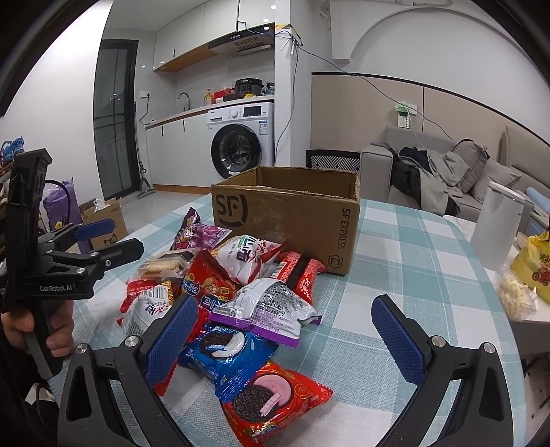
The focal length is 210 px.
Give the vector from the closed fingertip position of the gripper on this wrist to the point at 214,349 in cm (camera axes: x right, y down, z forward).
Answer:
(-5.4, 4.7, 0.8)

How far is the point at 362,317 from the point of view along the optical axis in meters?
0.205

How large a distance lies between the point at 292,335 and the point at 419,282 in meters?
0.207

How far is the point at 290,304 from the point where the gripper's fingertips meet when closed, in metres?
0.068

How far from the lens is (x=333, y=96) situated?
1.572 metres

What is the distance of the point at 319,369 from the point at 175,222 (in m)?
0.406

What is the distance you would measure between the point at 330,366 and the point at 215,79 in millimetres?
2749

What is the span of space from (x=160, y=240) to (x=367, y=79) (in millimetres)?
1997

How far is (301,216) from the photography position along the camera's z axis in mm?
244

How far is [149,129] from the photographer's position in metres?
1.939

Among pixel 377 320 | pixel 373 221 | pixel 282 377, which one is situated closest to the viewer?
pixel 377 320

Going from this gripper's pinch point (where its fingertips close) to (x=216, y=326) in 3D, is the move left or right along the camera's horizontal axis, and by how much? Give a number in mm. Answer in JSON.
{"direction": "left", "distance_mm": 62}

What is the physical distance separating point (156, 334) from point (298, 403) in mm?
105

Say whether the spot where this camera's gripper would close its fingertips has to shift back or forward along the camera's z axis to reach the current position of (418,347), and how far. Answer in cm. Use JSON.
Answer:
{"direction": "back", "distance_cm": 7.0}

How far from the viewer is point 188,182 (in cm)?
207.4

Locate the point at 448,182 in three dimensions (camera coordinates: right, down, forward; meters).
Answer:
(1.037, -0.354, 1.006)

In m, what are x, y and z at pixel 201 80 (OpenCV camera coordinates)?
(-1.036, -1.949, 1.915)

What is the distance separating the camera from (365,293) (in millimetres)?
237

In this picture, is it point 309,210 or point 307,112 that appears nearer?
point 309,210

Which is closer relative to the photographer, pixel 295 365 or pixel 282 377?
pixel 282 377

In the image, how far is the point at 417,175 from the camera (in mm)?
1005

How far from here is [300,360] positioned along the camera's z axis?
0.540ft

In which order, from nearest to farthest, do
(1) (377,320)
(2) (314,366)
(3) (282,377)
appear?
(1) (377,320) < (3) (282,377) < (2) (314,366)

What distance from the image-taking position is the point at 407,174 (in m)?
1.005

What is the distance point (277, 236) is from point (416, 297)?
199 mm

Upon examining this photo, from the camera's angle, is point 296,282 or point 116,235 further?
point 116,235

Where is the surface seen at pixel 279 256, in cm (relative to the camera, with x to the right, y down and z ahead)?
(-0.7, 2.3, 27.2)
